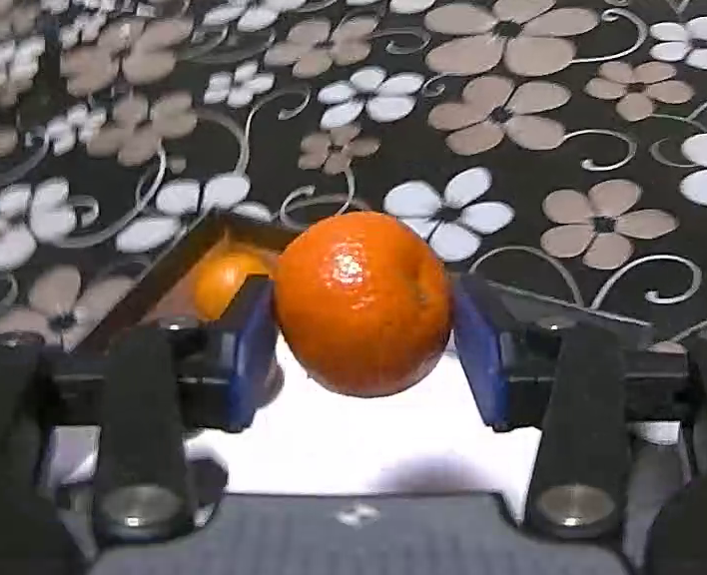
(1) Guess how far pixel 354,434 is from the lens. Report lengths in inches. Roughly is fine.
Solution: The estimated depth of pixel 354,434 from the camera is 10 in.
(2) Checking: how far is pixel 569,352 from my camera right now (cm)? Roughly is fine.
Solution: The z-distance from the camera to pixel 569,352 is 9 cm.
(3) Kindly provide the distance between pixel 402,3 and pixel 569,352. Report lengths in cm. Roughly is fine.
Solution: Going straight from pixel 402,3 to pixel 569,352 covers 42 cm.
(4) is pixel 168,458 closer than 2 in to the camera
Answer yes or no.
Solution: No.
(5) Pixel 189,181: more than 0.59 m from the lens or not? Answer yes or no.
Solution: No.
